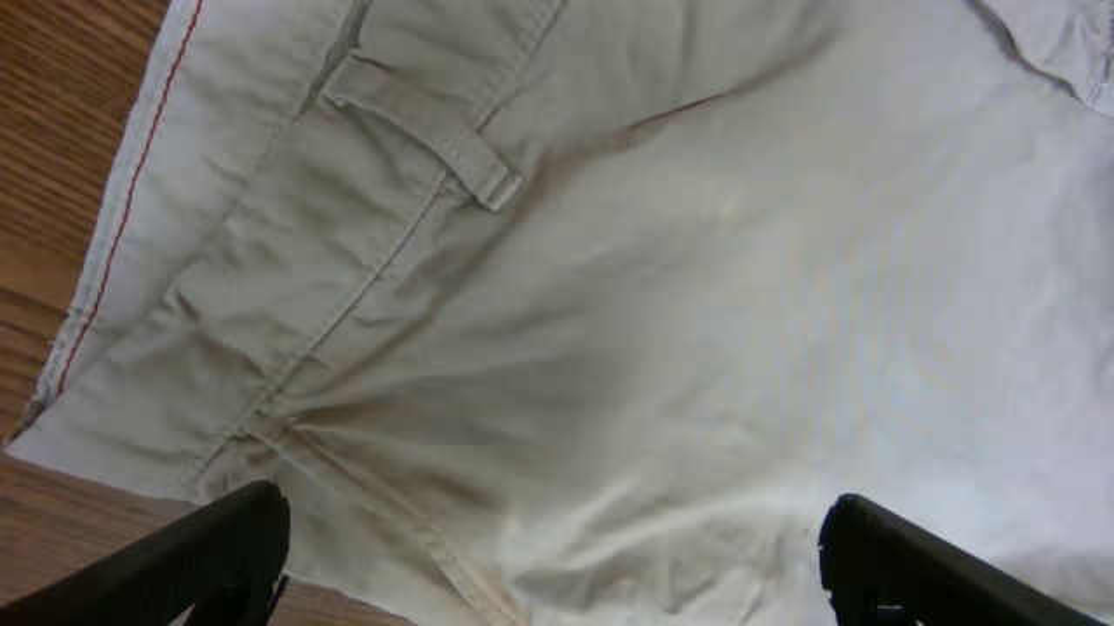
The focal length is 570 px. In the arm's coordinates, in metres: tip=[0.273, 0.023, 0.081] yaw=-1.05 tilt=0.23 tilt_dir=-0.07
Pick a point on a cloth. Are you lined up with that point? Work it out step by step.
Cloth: at (578, 277)
Spot straight below the gripper: (520, 344)
Error right in the image ≈ 0.018 m
Error up in the image ≈ 0.022 m
Image right, in the arm's axes = (cos(yaw), sin(yaw)) = (cos(-1.05), sin(-1.05)) = (0.498, -0.867)
Image up, in the arm's axes = (-sin(yaw), cos(yaw)) = (0.867, 0.498)
Move = error right · image right + error up · image up = 0.018 · (0.498, -0.867) + 0.022 · (0.867, 0.498) = (0.028, -0.005) m
New position = tip + move = (0.273, 0.023) + (0.028, -0.005) = (0.301, 0.018) m
Distance to move = √(0.028² + (-0.005)²) = 0.028 m
Lined up (within 0.02 m)? 0.028 ≥ 0.02, so no
